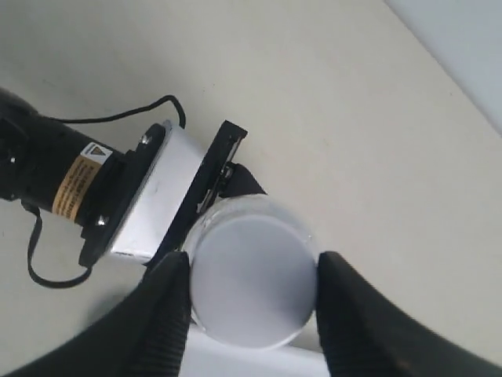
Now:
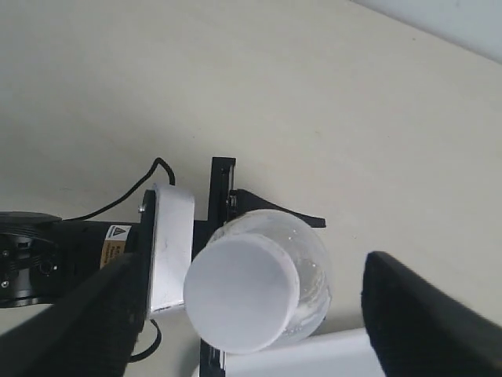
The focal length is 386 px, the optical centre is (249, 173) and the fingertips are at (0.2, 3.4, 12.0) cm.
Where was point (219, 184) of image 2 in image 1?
[220, 150]
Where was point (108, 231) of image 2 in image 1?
[86, 147]
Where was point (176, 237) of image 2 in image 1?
[170, 185]
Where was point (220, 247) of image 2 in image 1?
[249, 228]
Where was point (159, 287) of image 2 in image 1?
[131, 231]
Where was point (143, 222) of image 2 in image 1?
[136, 155]
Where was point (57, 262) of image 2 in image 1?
[19, 156]
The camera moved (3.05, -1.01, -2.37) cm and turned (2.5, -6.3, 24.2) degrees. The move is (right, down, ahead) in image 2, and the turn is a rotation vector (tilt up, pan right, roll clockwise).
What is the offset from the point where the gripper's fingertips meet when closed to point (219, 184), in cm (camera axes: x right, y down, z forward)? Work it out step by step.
Match in image 1: (220, 150)
Lens distortion: small
Corrected for the turn = (220, 150) rotated by (-2.5, 6.3, -24.2) degrees = (258, 171)
Parallax in x = 258 - 219 = 39 px
Pixels from centre = 258 - 249 = 9 px
Depth = (focal length * move right - pixels from centre * move ahead) / parallax = (386 * 3.05 - 9 * (-2.37)) / 39 = (1177.3 - (-21.33)) / 39 = 1198.63 / 39 = 30.7 cm
Right of the camera = (x - centre x) * depth / focal length = (219 - 249) * 30.7 / 386 = -2.4 cm
Down from the camera = (y - centre y) * depth / focal length = (184 - 173) * 30.7 / 386 = 0.9 cm
Offset = (right, down, depth) - fingertips = (-2.4, 0.9, 30.7) - (0.2, 3.4, 12.0) = (-2.6, -2.5, 18.7) cm
Between the fingers? no
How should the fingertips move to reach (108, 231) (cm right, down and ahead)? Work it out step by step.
Match in image 1: (86, 147)
Lens distortion: small
Corrected for the turn = (86, 147) rotated by (-2.5, 6.3, -24.2) degrees = (140, 222)
Parallax in x = 140 - 108 = 32 px
Pixels from centre = 140 - 249 = -109 px
Depth = (focal length * move right - pixels from centre * move ahead) / parallax = (386 * 3.05 - (-109) * (-2.37)) / 32 = (1177.3 - 258.33) / 32 = 918.97 / 32 = 28.7 cm
Right of the camera = (x - centre x) * depth / focal length = (108 - 249) * 28.7 / 386 = -10.5 cm
Down from the camera = (y - centre y) * depth / focal length = (231 - 173) * 28.7 / 386 = 4.3 cm
Offset = (right, down, depth) - fingertips = (-10.5, 4.3, 28.7) - (0.2, 3.4, 12.0) = (-10.7, 0.9, 16.7) cm
Between the fingers? no
